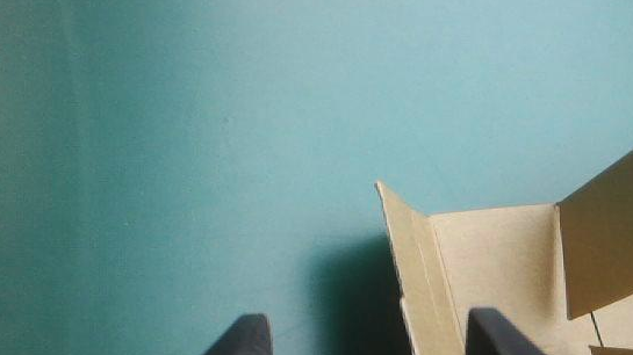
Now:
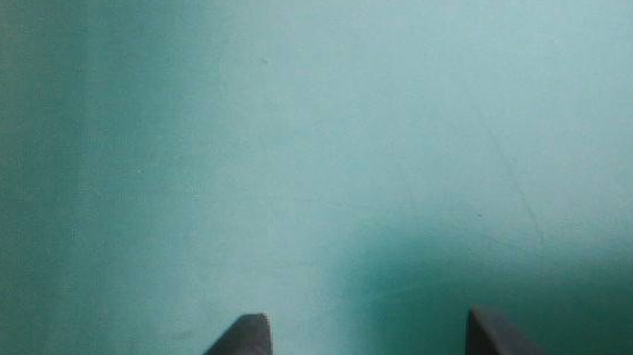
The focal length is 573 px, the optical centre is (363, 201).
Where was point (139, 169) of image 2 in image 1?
[127, 221]
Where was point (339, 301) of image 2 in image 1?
[305, 315]
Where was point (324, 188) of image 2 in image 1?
[286, 221]
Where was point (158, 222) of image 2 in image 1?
[145, 262]
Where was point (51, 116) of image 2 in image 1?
[52, 185]
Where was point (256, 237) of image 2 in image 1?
[229, 267]
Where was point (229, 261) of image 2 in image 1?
[207, 290]
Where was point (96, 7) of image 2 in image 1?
[83, 92]
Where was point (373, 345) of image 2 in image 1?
[337, 350]
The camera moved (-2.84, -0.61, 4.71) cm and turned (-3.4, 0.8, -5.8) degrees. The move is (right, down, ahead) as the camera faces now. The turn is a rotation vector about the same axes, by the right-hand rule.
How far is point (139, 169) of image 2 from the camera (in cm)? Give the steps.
Match in image 1: (127, 221)
Lens distortion: small
With the camera's turn undone = (127, 221) rotated by (3.4, -0.8, 5.8) degrees = (118, 163)
Parallax in x = 118 − 139 = -21 px
Pixels from centre = 118 − 363 = -245 px
Depth = (focal length × move right − pixels from centre × move ahead) / parallax = (573 × (-2.84) − (-245) × 4.71) / (-21) = (-1627.32 − (-1153.95)) / (-21) = -473.37 / (-21) = 22.5 cm
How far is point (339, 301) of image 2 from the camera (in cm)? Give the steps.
Match in image 1: (305, 315)
Lens distortion: small
With the camera's turn undone = (305, 315) rotated by (3.4, -0.8, 5.8) degrees = (288, 273)
Parallax in x = 288 − 339 = -51 px
Pixels from centre = 288 − 363 = -75 px
Depth = (focal length × move right − pixels from centre × move ahead) / parallax = (573 × (-2.84) − (-75) × 4.71) / (-51) = (-1627.32 − (-353.25)) / (-51) = -1274.07 / (-51) = 25.0 cm
